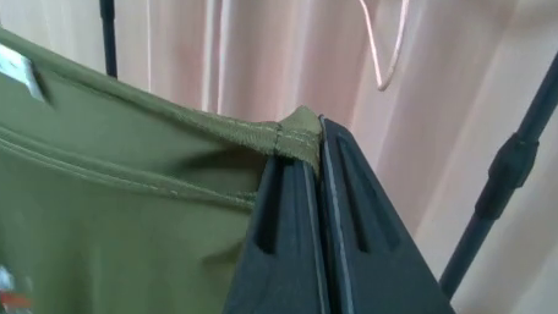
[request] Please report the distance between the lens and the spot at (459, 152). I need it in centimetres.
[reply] ~61.1 centimetres
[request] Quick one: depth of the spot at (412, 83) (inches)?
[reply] ~23.5 inches
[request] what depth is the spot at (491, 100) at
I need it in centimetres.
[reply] ~55.1 centimetres
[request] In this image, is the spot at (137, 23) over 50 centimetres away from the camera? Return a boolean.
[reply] True
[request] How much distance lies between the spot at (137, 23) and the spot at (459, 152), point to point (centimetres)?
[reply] ~66.6 centimetres
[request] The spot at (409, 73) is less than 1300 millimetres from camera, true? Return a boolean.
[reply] True
